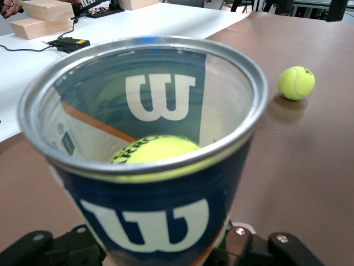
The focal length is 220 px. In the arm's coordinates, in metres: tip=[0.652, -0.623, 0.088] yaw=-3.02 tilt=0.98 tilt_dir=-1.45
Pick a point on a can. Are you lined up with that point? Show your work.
Can: at (155, 222)
Going straight down, the gripper lands at: (165, 216)
Error right in the picture ~ 0.004 m
Error up in the picture ~ -0.051 m
Picture right, in the arm's axes = (cos(yaw), sin(yaw)) = (cos(-3.02), sin(-3.02)) = (-0.993, -0.121)
Picture up, in the arm's axes = (-sin(yaw), cos(yaw)) = (0.121, -0.993)
Move = error right * picture right + error up * picture up = 0.004 * (-0.993, -0.121) + (-0.051) * (0.121, -0.993) = (-0.010, 0.050) m
Target = tip + move = (0.652, -0.623) + (-0.010, 0.050) = (0.642, -0.573) m
Distance to move = sqrt((-0.010)**2 + 0.050**2) = 0.051 m
Lined up (within 0.02 m)? 0.051 >= 0.02, so no
